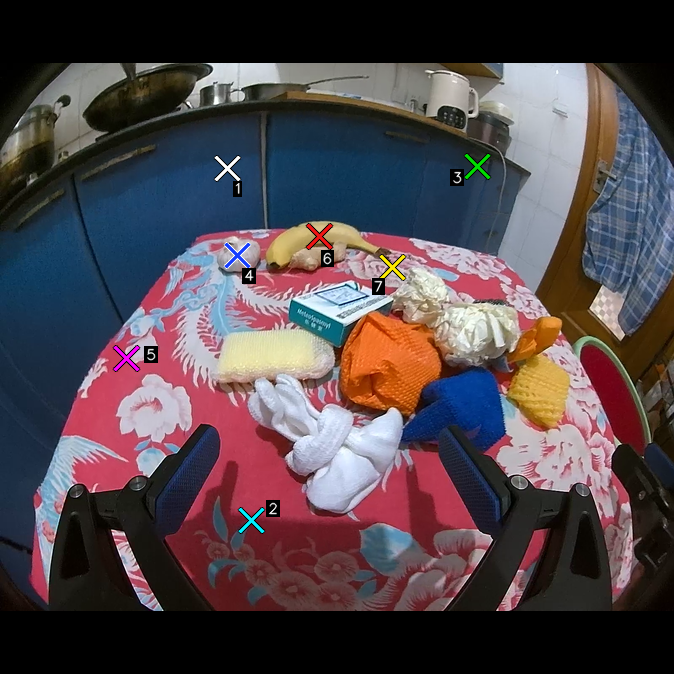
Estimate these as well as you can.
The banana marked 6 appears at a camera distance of 12.9 in.
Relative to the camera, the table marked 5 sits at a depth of 7.6 in.
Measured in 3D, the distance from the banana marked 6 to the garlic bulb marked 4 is 4.6 in.
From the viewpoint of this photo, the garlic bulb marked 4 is 10.8 in away.
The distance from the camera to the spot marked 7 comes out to 12.5 in.
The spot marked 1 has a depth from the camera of 14.8 in.
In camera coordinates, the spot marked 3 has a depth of 25.6 in.
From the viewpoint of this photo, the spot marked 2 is 4.7 in away.
